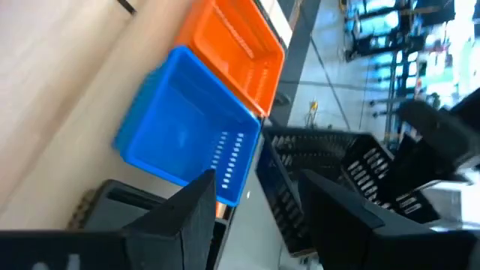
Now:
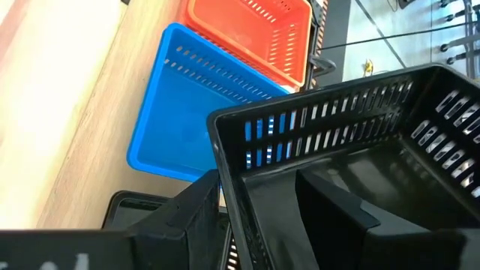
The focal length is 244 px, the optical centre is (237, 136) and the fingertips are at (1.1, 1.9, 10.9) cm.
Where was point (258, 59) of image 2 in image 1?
[240, 89]
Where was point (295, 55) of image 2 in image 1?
[266, 89]
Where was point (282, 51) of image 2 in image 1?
[256, 84]
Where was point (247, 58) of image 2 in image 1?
[233, 87]
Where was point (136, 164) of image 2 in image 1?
[131, 159]
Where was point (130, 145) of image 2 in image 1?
[126, 140]
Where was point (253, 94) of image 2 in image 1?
[230, 116]
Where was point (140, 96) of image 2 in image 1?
[132, 95]
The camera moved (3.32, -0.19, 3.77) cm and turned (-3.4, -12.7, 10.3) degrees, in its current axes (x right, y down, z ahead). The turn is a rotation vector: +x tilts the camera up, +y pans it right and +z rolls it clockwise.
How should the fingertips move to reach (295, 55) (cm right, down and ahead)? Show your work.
Same point in image 1: (266, 89)
Lens distortion: small
With the camera's turn undone = (266, 89) rotated by (3.4, 12.7, -10.3) degrees = (313, 61)
Disparity in x = 313 - 295 = 18 px
Pixels from centre = 313 - 237 = 76 px
Depth = (focal length × move right - pixels from centre × move ahead) / disparity = (244 × 3.32 - 76 × 3.77) / 18 = (810.08 - 286.52) / 18 = 523.56 / 18 = 29.1 cm
Right of the camera ≈ 7.0 cm
Down from the camera ≈ -9.8 cm
Offset = (right, down, depth) - fingertips = (7.0, -9.8, 29.1) - (1.1, 1.9, 10.9) = (5.9, -11.7, 18.2) cm
Would closing now pinch that exact spot? no
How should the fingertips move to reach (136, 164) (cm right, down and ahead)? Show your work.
Same point in image 1: (131, 159)
Lens distortion: small
With the camera's turn undone = (131, 159) rotated by (3.4, 12.7, -10.3) degrees = (195, 156)
Disparity in x = 195 - 136 = 59 px
Pixels from centre = 195 - 237 = -42 px
Depth = (focal length × move right - pixels from centre × move ahead) / disparity = (244 × 3.32 - (-42) × 3.77) / 59 = (810.08 - (-158.34)) / 59 = 968.42 / 59 = 16.4 cm
Right of the camera = (x - centre x) × depth / focal length = (136 - 237) × 16.4 / 244 = -6.8 cm
Down from the camera = (y - centre y) × depth / focal length = (164 - 136) × 16.4 / 244 = 1.9 cm
Offset = (right, down, depth) - fingertips = (-6.8, 1.9, 16.4) - (1.1, 1.9, 10.9) = (-7.9, 0.0, 5.5) cm
Would closing now pinch that exact spot? no
